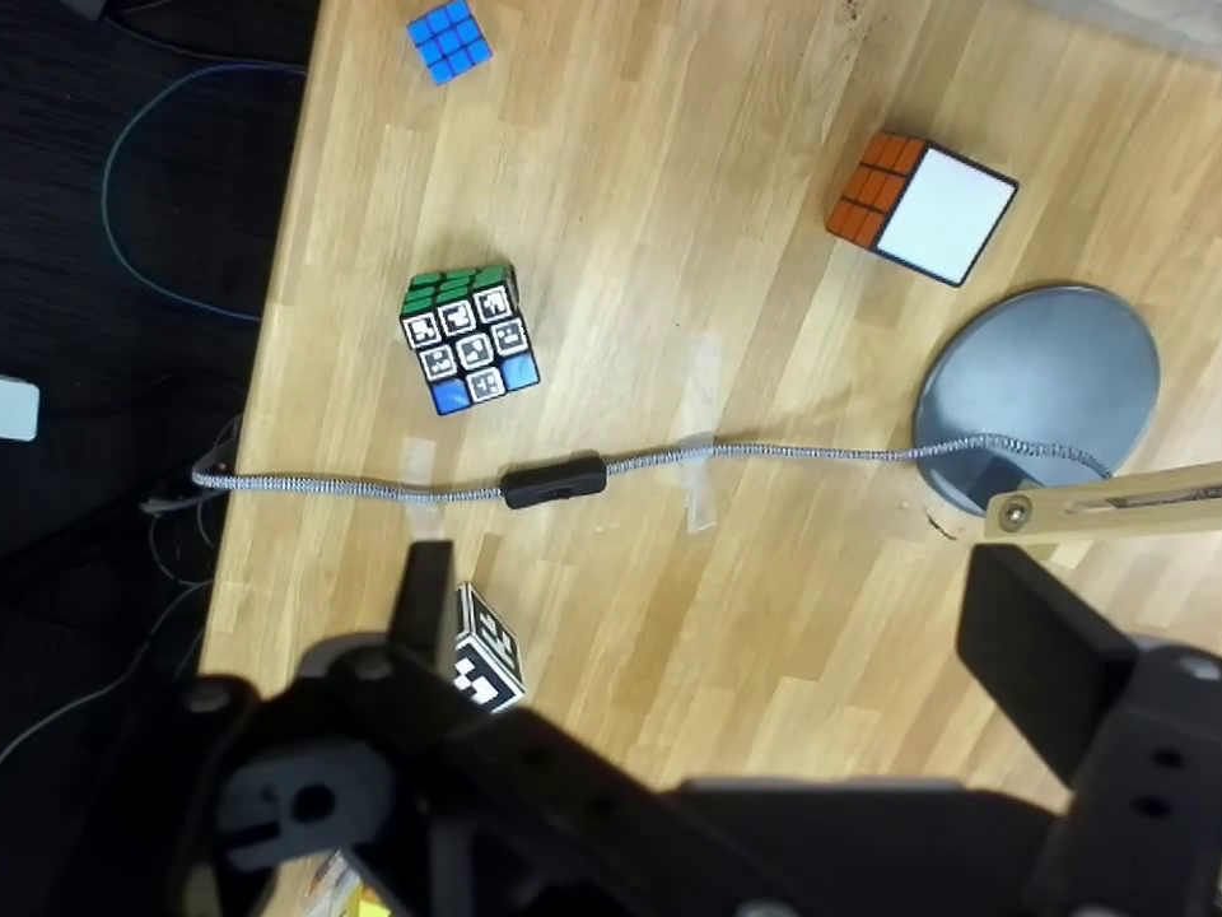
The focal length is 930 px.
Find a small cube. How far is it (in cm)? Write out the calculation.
Location: (920, 208)
Opposite edges: (852, 174), (989, 237)
Span in the image = √((989 - 852)² + (237 - 174)²) = 151 px
Actual span ≈ 7.5 cm
Depth = focal length × actual span / span in the image = 930 × 7.5 / 151 = 46.2 cm
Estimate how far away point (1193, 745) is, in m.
0.093
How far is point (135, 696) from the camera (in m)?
1.420
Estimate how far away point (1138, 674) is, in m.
0.115
